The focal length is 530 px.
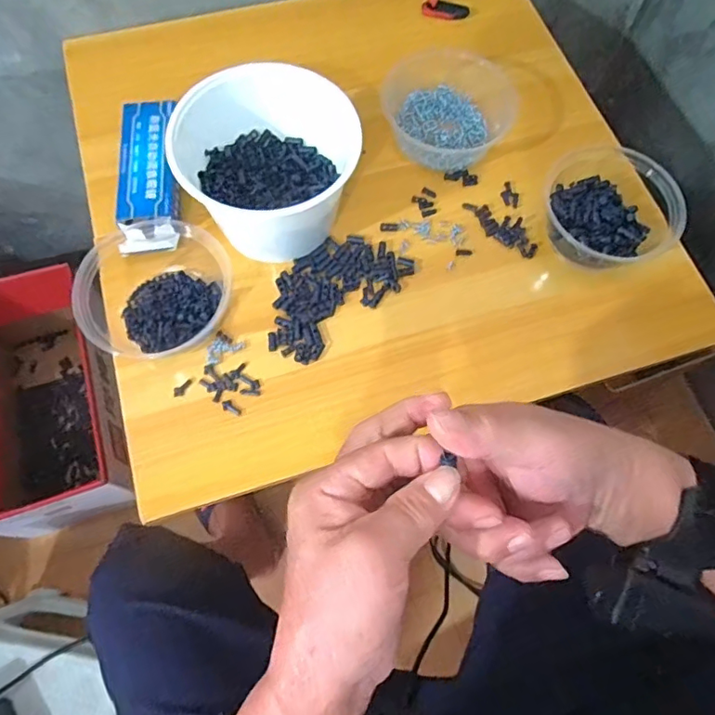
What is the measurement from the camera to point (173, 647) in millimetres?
419

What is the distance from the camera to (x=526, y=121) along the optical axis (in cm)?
60.9

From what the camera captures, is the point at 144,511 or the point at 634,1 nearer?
the point at 144,511

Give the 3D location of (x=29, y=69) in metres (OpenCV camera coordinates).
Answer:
(-0.412, -0.362, 0.667)

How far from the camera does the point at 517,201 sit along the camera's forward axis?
0.573 m

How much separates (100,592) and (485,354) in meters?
0.404

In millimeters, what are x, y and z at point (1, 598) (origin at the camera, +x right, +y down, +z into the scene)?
(-606, 410, 904)

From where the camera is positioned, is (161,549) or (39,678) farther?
(39,678)

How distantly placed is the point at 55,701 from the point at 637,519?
0.678 m

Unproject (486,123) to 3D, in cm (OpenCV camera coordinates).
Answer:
(14.6, -26.6, 60.4)

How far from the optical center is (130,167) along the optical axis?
0.545 metres

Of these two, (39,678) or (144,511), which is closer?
(144,511)

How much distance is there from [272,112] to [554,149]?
0.314 metres

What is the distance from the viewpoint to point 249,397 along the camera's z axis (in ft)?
1.629

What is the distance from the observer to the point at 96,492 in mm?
858

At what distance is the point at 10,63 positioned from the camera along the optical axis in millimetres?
654

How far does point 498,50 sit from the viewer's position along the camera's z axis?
0.696 metres

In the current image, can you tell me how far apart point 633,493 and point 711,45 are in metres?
0.802

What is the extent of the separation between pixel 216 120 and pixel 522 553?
45.6 cm

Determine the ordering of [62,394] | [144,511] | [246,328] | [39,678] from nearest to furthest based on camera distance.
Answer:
[144,511], [246,328], [39,678], [62,394]

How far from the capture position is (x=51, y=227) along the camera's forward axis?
918 millimetres

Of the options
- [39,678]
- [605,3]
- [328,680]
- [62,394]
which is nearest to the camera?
[328,680]

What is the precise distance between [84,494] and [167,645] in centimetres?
51.1
